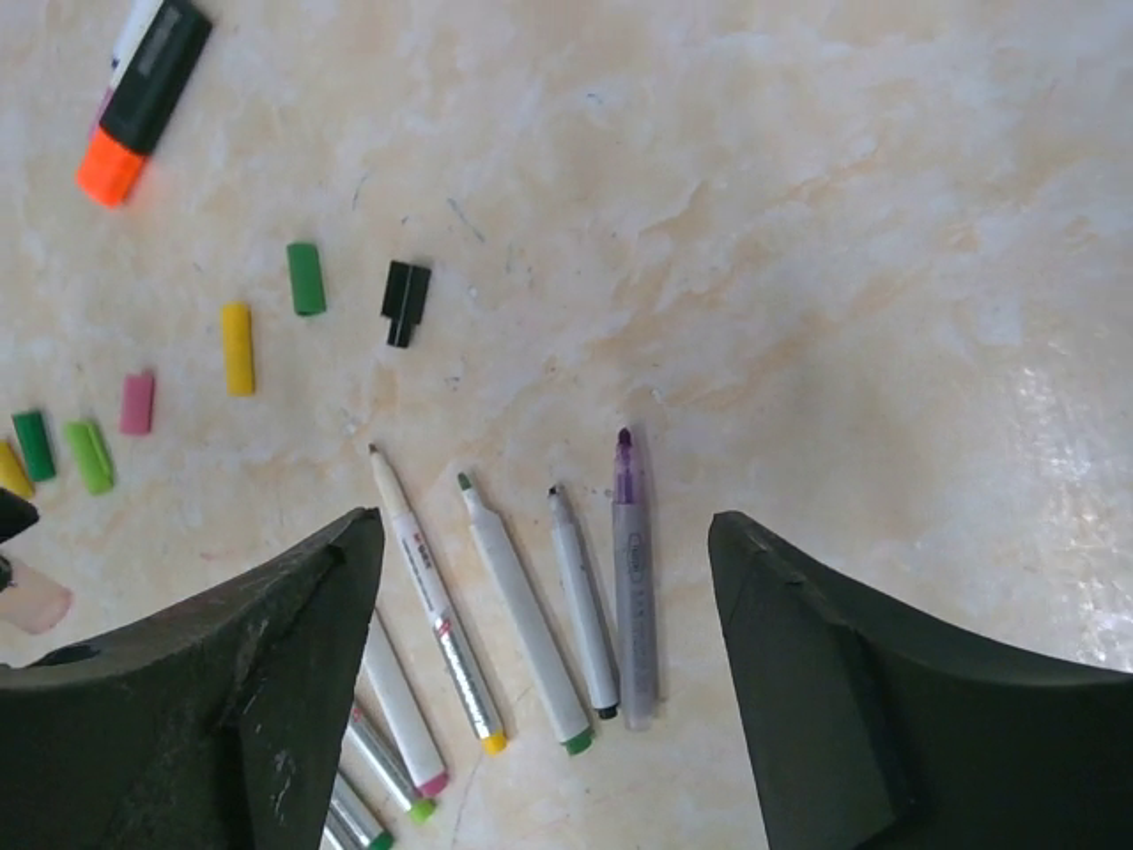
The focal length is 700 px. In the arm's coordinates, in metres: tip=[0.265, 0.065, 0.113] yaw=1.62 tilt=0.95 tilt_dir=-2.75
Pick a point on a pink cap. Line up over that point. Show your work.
Pink cap: at (135, 420)
Spot straight below the gripper: (678, 489)
Gap right in the image ≈ -0.278 m
Gap up in the image ≈ 0.026 m
Image right, in the arm's axes = (cos(yaw), sin(yaw)) = (cos(1.62), sin(1.62)) = (-0.049, 0.999)
Image up, in the arm's axes = (-sin(yaw), cos(yaw)) = (-0.999, -0.049)
Move = gap right · image right + gap up · image up = -0.278 · (-0.049, 0.999) + 0.026 · (-0.999, -0.049) = (-0.012, -0.279) m
Goal = tip + move = (0.265, 0.065) + (-0.012, -0.279) = (0.253, -0.214) m
Length of the move = √((-0.012)² + (-0.279)²) = 0.279 m
Already lined up (within 0.02 m)? 0.279 ≥ 0.02, so no
